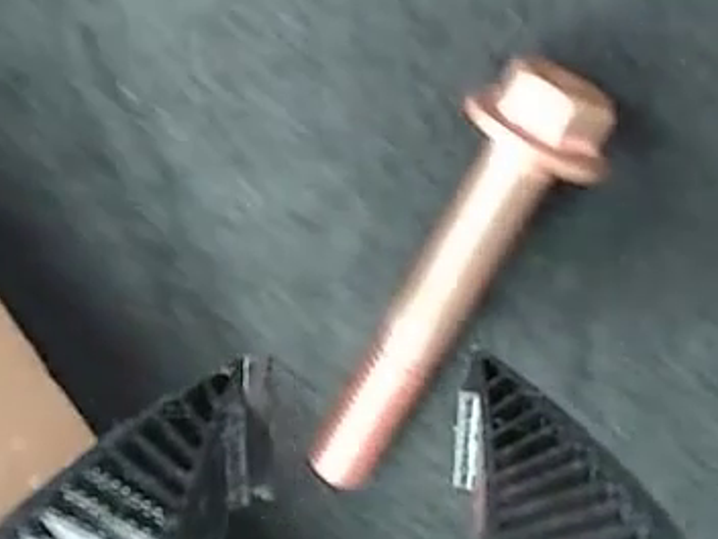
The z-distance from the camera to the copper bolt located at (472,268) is 0.14 metres.
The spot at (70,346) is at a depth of 0.17 metres.
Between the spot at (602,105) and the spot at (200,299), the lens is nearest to the spot at (602,105).
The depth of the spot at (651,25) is 0.12 metres.
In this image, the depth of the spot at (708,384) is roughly 0.14 metres.
